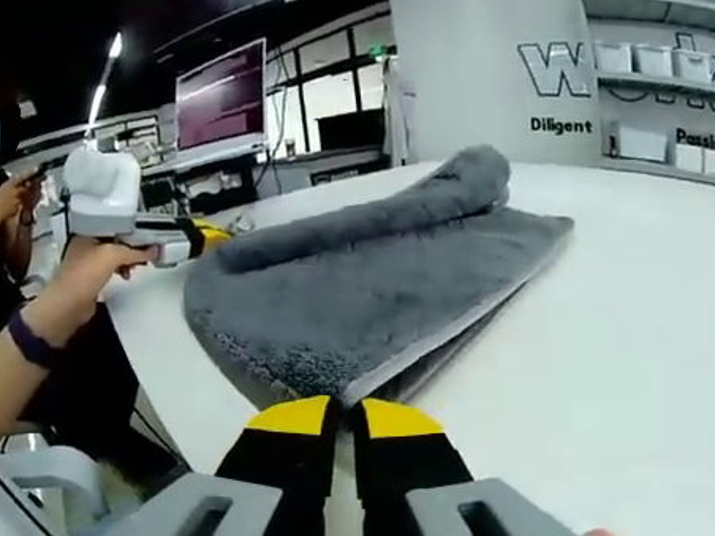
Which is further into the scene, pixel (432, 340) or pixel (97, 268)?
pixel (97, 268)
Which is further into the scene, pixel (499, 451) or pixel (65, 139)?
pixel (65, 139)
Which is further into the scene, pixel (345, 166) or pixel (198, 326)?
pixel (345, 166)
Compute the depth of pixel (497, 95) in camera coordinates.
232.9 cm
